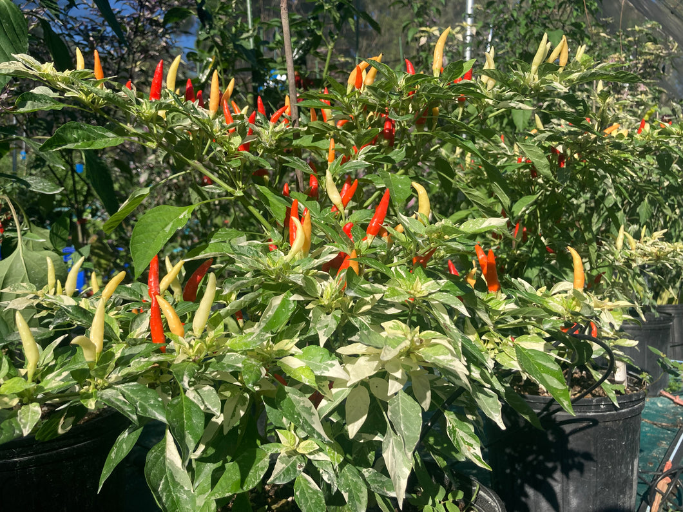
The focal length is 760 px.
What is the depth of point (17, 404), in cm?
63.0
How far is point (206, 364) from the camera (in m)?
0.657
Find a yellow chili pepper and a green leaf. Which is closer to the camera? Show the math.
Yellow chili pepper: pixel (27, 346), depth ≈ 65.0 cm
Green leaf: pixel (81, 138), depth ≈ 75.7 cm
Depths: 65.0 < 75.7
Answer: yellow chili pepper
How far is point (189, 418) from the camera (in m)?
0.613
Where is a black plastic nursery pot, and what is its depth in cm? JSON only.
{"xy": [654, 339], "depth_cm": 210.2}
